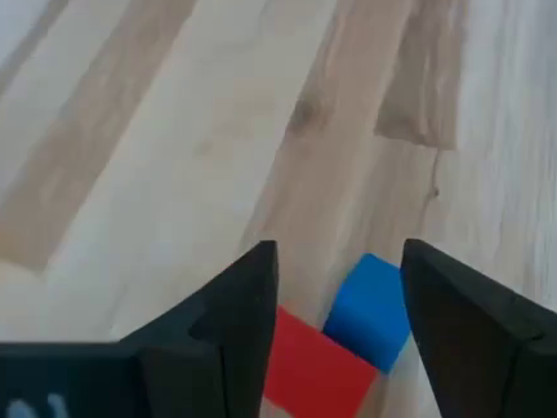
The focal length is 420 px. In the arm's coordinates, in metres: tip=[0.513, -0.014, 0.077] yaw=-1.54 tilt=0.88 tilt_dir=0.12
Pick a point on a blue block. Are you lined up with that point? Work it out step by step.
Blue block: at (368, 323)
Spot straight below the gripper: (346, 313)
Offset right in the picture ≈ 0.008 m
Offset up in the picture ≈ -0.003 m
Picture right, in the arm's axes = (cos(yaw), sin(yaw)) = (cos(-1.54), sin(-1.54)) = (0.031, -1.000)
Picture up, in the arm's axes = (-sin(yaw), cos(yaw)) = (1.000, 0.031)
Move = offset right × picture right + offset up × picture up = 0.008 × (0.031, -1.000) + (-0.003) × (1.000, 0.031) = (-0.003, -0.008) m
New position = tip + move = (0.513, -0.014) + (-0.003, -0.008) = (0.510, -0.022) m
Distance to move = √((-0.003)² + (-0.008)²) = 0.009 m
Lined up (within 0.02 m)? 0.009 < 0.02, so yes
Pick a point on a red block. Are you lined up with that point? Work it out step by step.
Red block: at (319, 378)
Spot straight below the gripper: (346, 313)
Offset right in the picture ≈ -0.011 m
Offset up in the picture ≈ -0.023 m
Picture right, in the arm's axes = (cos(yaw), sin(yaw)) = (cos(-1.54), sin(-1.54)) = (0.031, -1.000)
Picture up, in the arm's axes = (-sin(yaw), cos(yaw)) = (1.000, 0.031)
Move = offset right × picture right + offset up × picture up = -0.011 × (0.031, -1.000) + (-0.023) × (1.000, 0.031) = (-0.023, 0.010) m
New position = tip + move = (0.513, -0.014) + (-0.023, 0.010) = (0.490, -0.004) m
Distance to move = √((-0.023)² + 0.010²) = 0.025 m
Lined up (within 0.02 m)? 0.025 ≥ 0.02, so no
